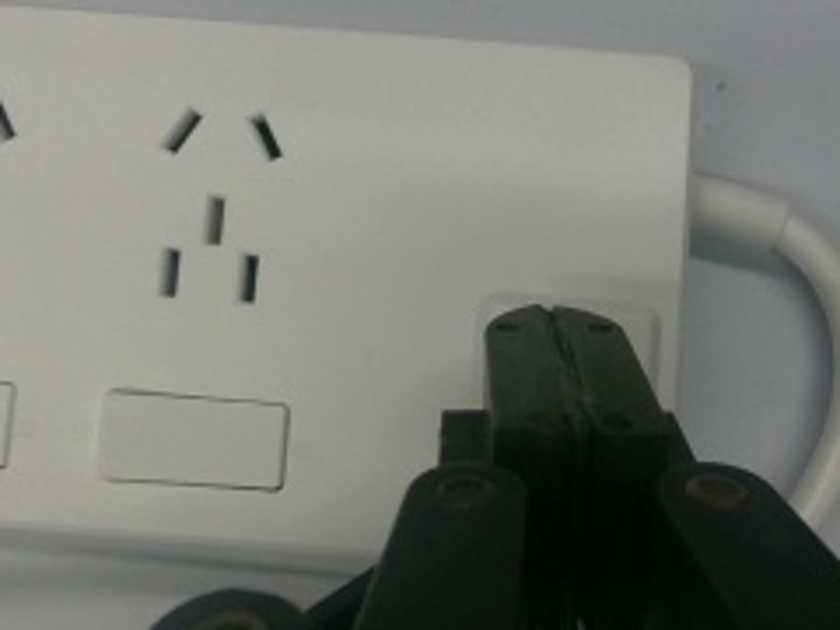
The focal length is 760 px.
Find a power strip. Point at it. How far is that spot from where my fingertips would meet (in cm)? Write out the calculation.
Where the fingertips would meet: pixel (541, 383), depth ≈ 11.2 cm
Power strip: pixel (141, 246), depth ≈ 12.1 cm
Forward = object depth − fingertip depth = 12.1 − 11.2 = 0.9 cm
Right of the fingertips ≈ -6.3 cm
Down from the fingertips ≈ -2.1 cm
Straight-line distance = √(forward² + right² + down²) = √(0.9² + (-6.3)² + (-2.1)²) = 6.7 cm
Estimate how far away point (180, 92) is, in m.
0.123
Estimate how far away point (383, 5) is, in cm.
14.9
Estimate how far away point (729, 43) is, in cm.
14.9
